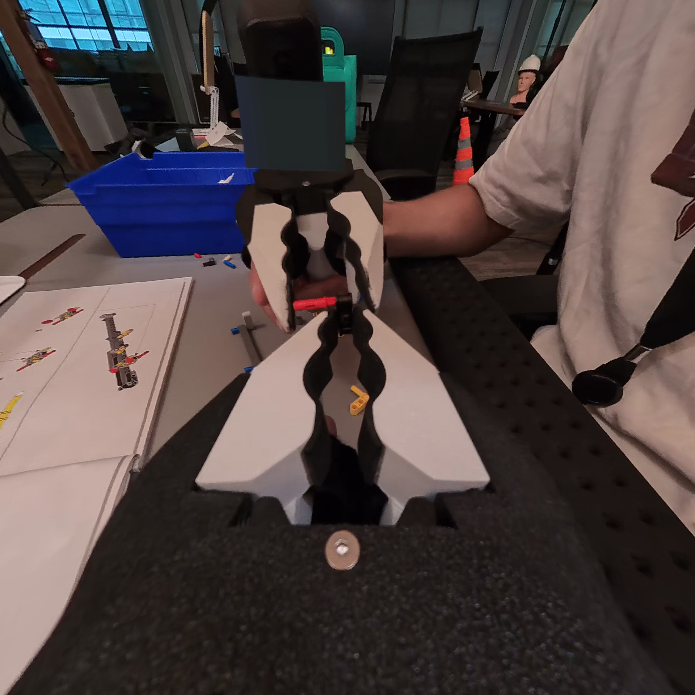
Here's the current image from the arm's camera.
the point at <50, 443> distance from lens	8.6 inches
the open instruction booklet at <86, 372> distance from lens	10.6 inches
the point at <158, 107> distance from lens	192.7 inches
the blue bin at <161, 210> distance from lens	15.6 inches
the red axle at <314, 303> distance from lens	5.5 inches
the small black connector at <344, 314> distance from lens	5.5 inches
